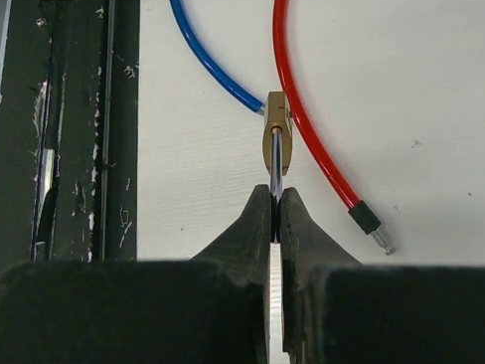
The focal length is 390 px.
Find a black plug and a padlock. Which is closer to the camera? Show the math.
Black plug: pixel (368, 221), depth ≈ 32.1 cm
Padlock: pixel (276, 119), depth ≈ 16.4 cm
Compare the depths: 16.4 < 32.1
Answer: padlock
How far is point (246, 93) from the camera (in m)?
0.376
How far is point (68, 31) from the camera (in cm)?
44.3
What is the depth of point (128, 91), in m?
0.421
